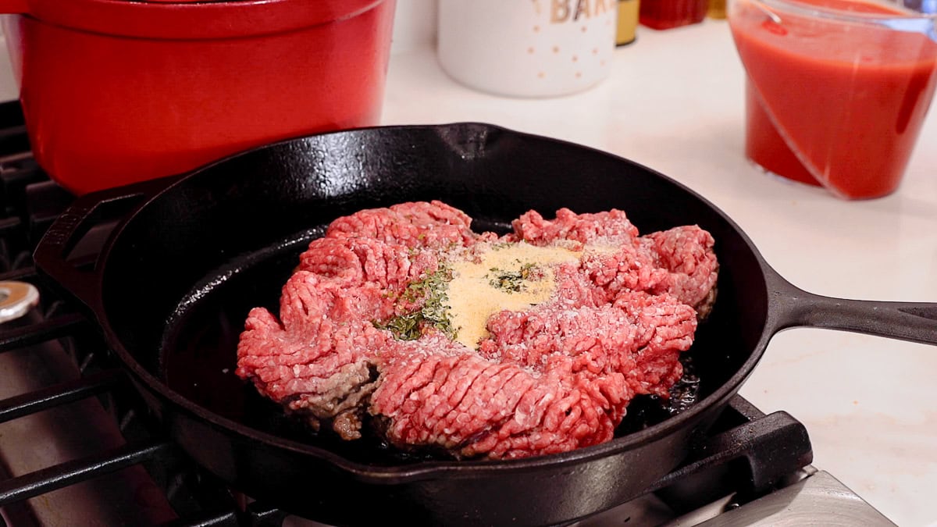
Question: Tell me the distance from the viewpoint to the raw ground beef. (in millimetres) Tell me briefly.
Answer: Depth: 594 mm.

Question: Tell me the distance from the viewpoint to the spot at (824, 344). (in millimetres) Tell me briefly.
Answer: Depth: 697 mm.

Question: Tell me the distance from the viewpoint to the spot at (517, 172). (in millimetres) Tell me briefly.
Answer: Depth: 745 mm.

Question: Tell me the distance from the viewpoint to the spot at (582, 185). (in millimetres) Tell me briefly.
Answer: Depth: 731 mm.

